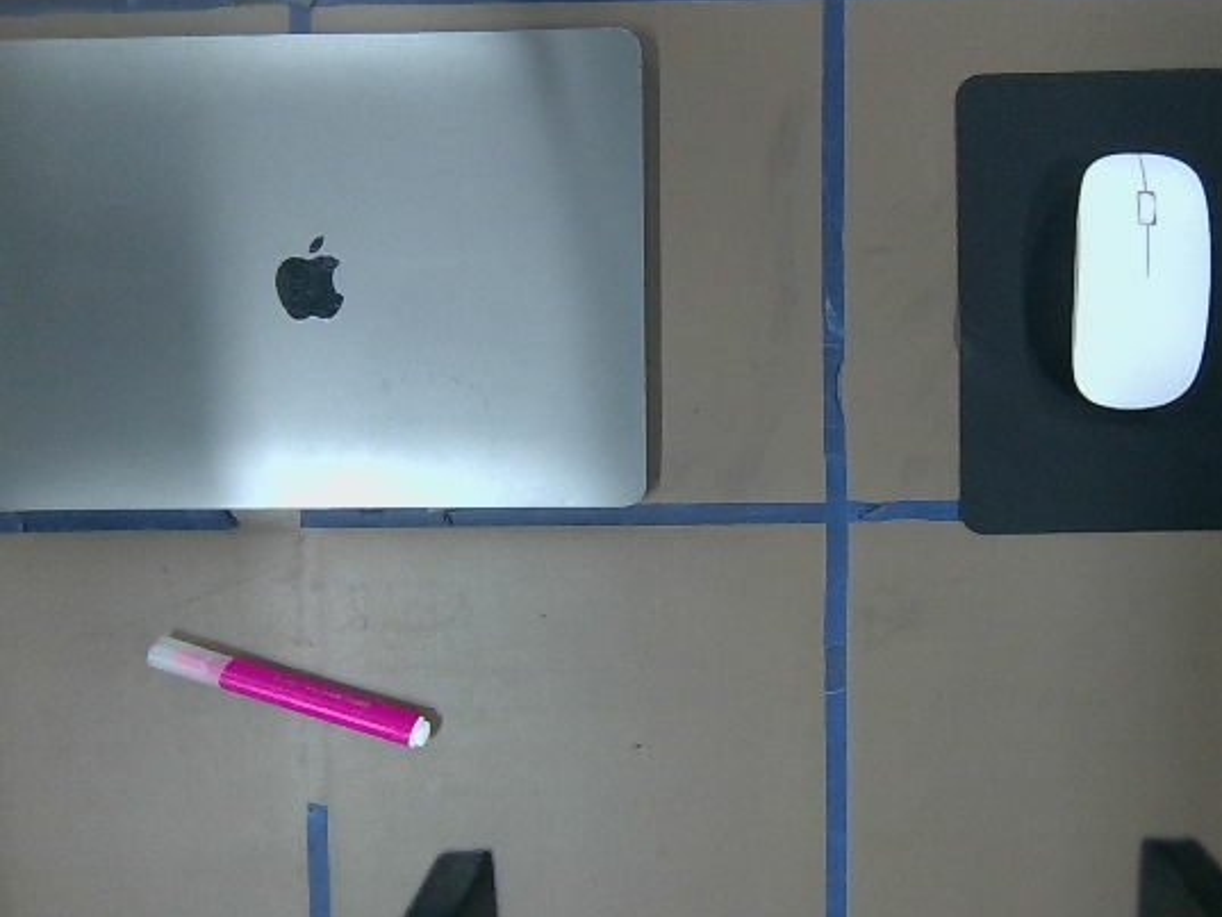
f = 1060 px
In a horizontally flipped, selfie-style version of this photo, is the mouse on the left or right?

left

To slide the mouse toward the centre of the photo, which side of it should you push on, right or left?

right

